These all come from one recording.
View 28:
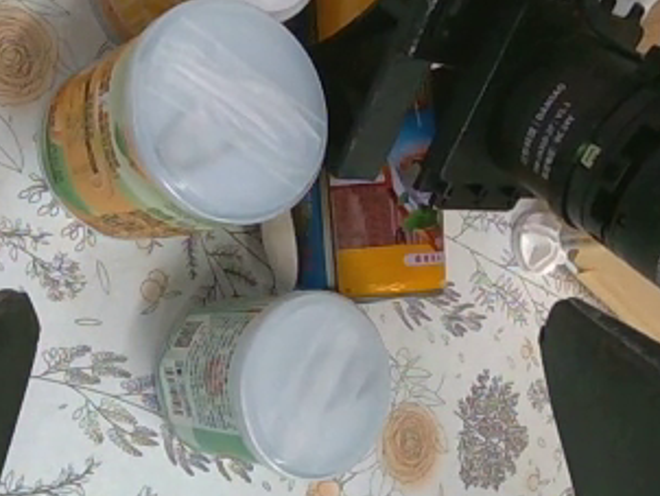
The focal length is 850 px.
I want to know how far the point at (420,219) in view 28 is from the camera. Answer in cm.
About 34.9 cm
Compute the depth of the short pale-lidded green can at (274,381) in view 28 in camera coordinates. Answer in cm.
About 29.8 cm
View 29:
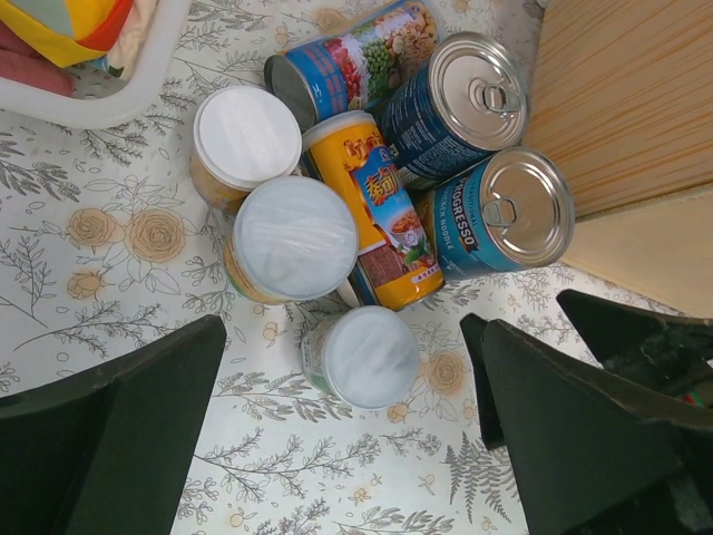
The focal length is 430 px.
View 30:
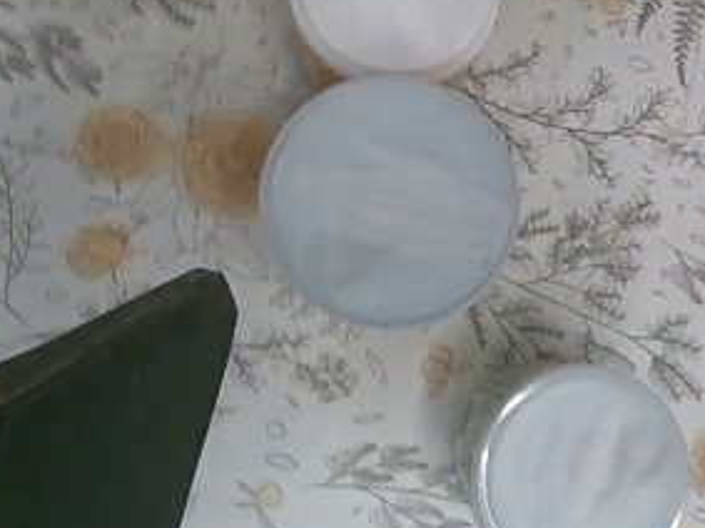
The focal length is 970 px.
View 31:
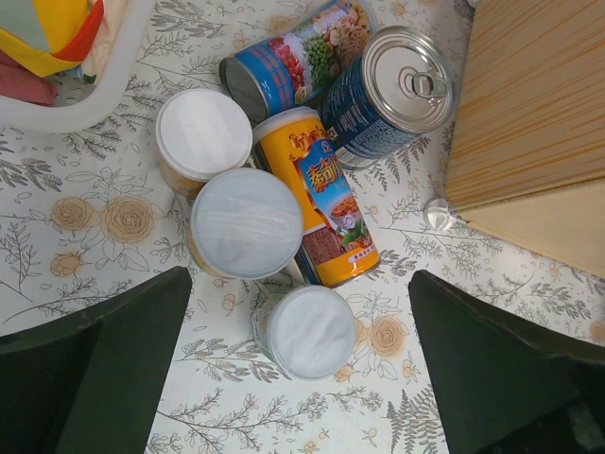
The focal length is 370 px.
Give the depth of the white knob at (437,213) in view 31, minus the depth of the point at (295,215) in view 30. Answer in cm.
10.8 cm
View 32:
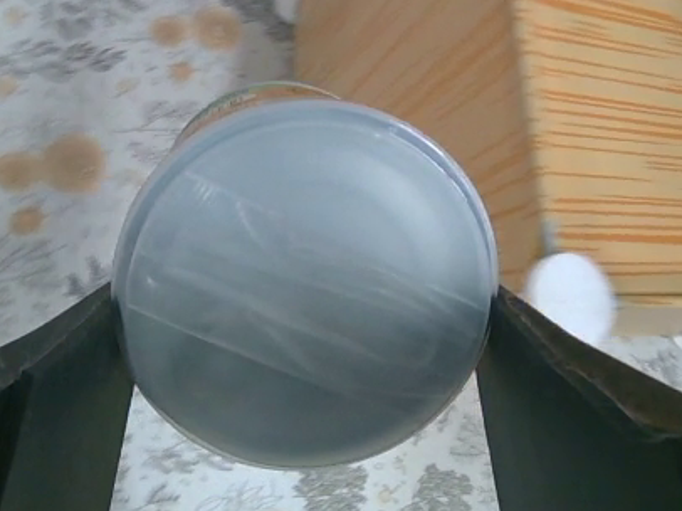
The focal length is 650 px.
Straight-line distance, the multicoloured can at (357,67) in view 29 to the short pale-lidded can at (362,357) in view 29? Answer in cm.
About 20.6 cm
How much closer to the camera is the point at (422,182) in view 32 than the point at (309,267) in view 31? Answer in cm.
17.8 cm
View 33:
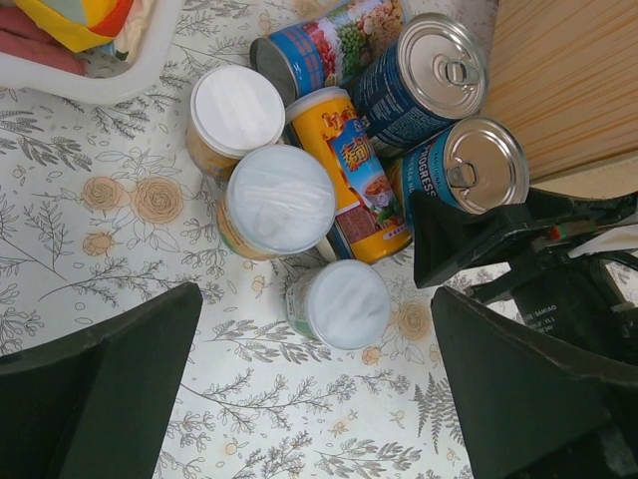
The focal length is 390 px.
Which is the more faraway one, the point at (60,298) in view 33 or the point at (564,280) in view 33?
The point at (60,298) in view 33
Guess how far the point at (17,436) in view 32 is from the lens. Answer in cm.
About 8.5 cm
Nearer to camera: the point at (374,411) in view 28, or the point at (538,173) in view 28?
The point at (538,173) in view 28
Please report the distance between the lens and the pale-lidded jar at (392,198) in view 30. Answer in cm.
About 28.1 cm
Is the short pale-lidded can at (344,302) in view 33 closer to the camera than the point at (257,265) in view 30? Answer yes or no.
Yes
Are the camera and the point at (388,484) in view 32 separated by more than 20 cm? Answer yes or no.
Yes
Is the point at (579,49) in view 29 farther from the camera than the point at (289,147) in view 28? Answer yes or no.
Yes
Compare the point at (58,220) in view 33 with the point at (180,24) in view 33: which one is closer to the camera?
The point at (58,220) in view 33
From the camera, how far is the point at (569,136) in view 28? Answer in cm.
About 26.2 cm
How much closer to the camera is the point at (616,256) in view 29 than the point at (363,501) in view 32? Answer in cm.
12.7 cm
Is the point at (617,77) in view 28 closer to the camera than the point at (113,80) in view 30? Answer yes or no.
Yes
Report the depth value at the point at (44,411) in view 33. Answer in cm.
About 6.8 cm
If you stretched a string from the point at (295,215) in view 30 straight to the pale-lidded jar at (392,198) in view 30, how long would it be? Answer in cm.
About 2.8 cm
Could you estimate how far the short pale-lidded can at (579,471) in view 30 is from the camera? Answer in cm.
About 29.7 cm
